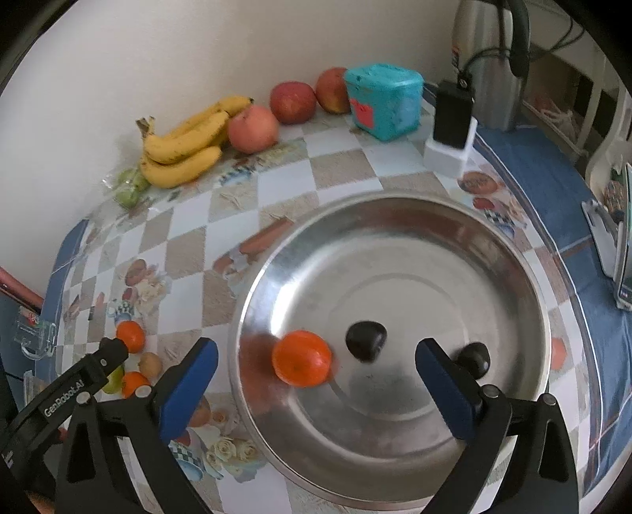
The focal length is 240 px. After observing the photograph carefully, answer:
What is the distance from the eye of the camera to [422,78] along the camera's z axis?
19.9 centimetres

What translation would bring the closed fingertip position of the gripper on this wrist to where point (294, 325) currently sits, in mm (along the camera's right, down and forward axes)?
(-18, 7, 63)

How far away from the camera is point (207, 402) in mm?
179

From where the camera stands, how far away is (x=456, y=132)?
0.609 feet

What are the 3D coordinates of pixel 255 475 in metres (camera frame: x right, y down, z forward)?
(-0.048, 0.166, 0.141)

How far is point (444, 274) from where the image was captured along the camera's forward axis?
18.1cm

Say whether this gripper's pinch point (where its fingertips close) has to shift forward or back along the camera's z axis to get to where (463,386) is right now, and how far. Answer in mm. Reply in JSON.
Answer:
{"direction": "back", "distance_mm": 61}

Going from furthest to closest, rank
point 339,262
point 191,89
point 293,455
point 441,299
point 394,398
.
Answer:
point 191,89 > point 339,262 > point 441,299 > point 394,398 > point 293,455

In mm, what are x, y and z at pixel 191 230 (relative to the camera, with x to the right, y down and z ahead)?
(-155, -52, 273)

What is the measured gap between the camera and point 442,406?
0.252 ft

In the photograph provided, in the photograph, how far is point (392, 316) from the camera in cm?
17.9

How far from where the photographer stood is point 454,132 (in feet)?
0.614

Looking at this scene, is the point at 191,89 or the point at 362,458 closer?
the point at 362,458

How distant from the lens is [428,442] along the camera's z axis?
129 millimetres

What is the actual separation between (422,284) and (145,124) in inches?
19.00

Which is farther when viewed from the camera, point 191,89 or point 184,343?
point 191,89

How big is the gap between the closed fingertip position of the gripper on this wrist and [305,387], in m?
0.050

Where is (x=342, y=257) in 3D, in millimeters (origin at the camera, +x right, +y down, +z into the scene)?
(23, -13, 207)

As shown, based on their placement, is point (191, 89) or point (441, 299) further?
point (191, 89)

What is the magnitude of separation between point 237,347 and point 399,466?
0.148 meters

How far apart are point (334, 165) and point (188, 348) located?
256mm

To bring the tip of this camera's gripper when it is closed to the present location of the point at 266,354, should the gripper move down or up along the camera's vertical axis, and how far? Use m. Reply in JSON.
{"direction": "down", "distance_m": 0.027}

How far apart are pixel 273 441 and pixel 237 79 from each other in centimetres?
50.2

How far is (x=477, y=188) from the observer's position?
21.2 centimetres

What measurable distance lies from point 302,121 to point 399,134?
15.8 cm

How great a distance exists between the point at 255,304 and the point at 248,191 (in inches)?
6.31

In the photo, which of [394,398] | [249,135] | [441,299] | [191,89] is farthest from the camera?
[191,89]
